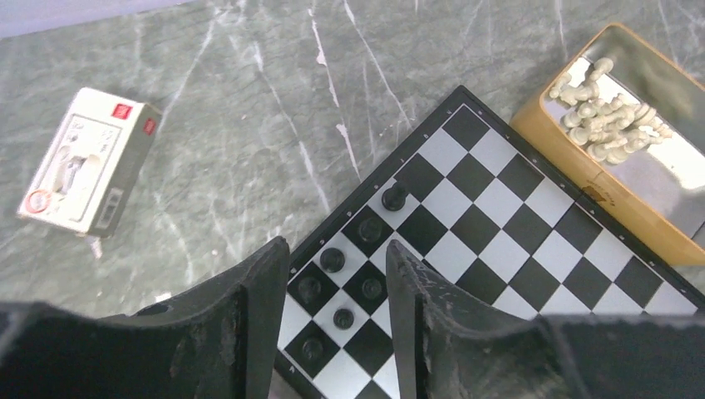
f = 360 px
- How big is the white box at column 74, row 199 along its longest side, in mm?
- 109mm
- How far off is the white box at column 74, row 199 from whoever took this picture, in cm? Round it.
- 27cm
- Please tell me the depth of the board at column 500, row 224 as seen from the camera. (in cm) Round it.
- 30cm
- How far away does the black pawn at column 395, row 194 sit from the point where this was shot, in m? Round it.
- 0.28m
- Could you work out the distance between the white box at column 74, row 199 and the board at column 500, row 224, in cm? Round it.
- 33cm
